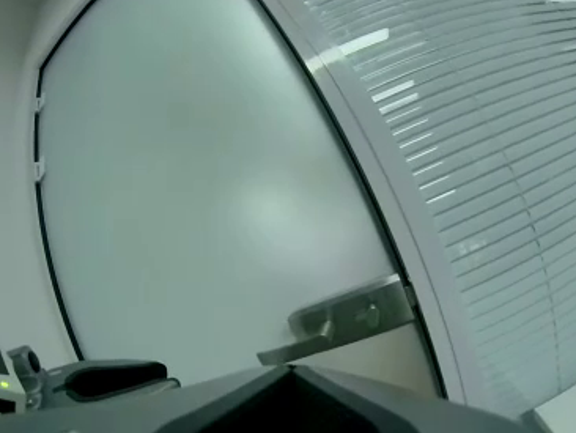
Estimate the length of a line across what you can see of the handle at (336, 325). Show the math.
Real size: about 6.6 cm
Edges: (327, 299), (343, 345)
Size in pixels = sqrt((343 - 327)^2 + (345 - 299)^2) = 49 px
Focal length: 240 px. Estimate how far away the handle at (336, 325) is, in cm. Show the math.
Depth = focal length * real size / size in pixels = 240 * 6.6 / 49 = 32.3 cm
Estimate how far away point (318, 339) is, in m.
0.293
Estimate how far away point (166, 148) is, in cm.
39.0
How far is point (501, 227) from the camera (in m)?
0.251
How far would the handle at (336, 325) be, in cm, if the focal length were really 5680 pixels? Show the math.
Depth = focal length * real size / size in pixels = 5680 * 6.6 / 49 = 765.1 cm
